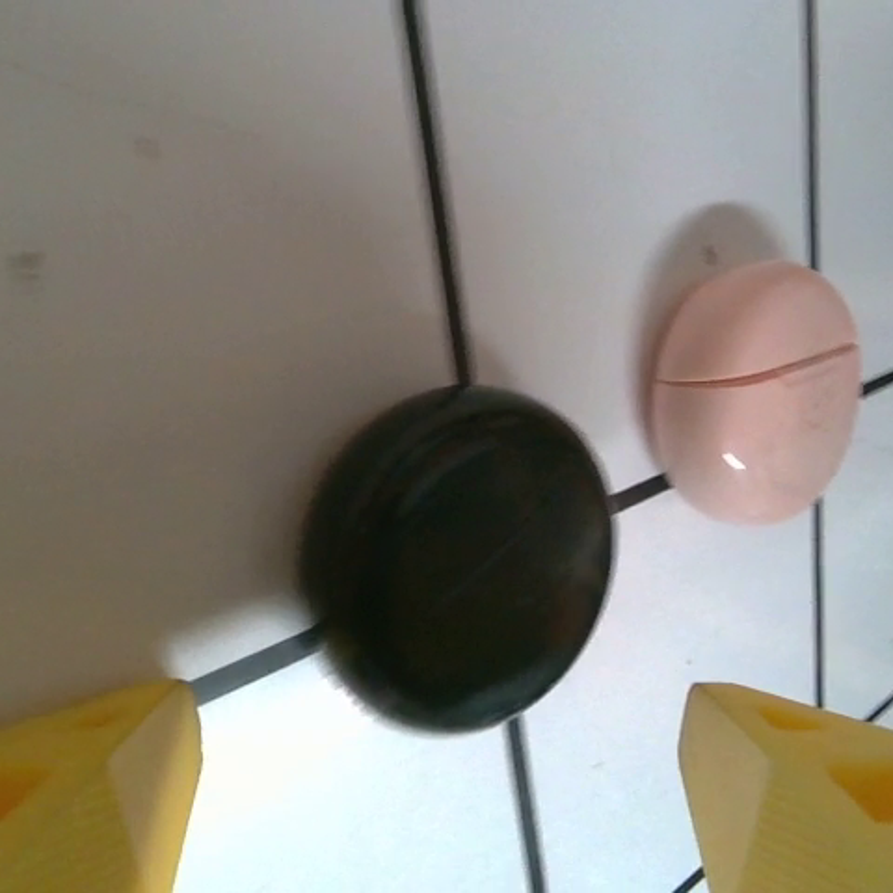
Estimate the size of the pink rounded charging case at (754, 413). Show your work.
Actual size ≈ 4.7 cm
Edge pixels: (754, 265), (754, 523)
Apparent size = 523 - 265 = 258 px
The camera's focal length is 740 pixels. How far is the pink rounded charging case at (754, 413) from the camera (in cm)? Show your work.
Depth = focal length · actual size / apparent size = 740 · 4.7 / 258 = 13.5 cm
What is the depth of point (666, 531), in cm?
14.8
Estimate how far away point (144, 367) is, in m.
0.089
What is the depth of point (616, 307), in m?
0.131
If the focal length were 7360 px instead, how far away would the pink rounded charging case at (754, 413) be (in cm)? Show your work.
Depth = focal length · actual size / apparent size = 7360 · 4.7 / 258 = 134.1 cm
